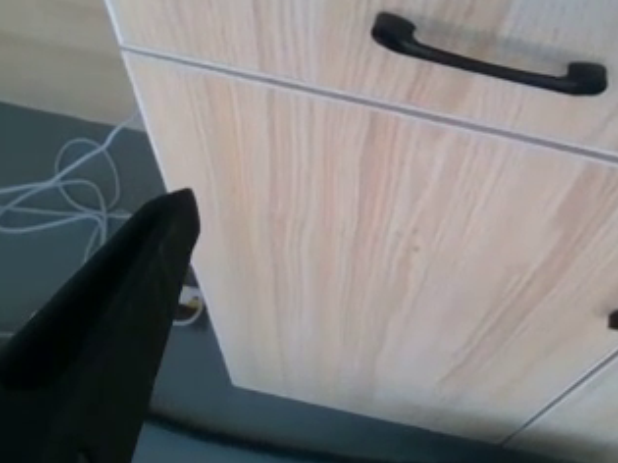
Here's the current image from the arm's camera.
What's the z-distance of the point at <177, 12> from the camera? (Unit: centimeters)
37.0
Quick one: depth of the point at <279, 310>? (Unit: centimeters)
70.7
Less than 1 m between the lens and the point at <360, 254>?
Yes
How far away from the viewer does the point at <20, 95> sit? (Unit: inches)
49.4
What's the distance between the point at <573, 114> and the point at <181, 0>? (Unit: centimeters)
22.8
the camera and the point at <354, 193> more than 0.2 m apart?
Yes
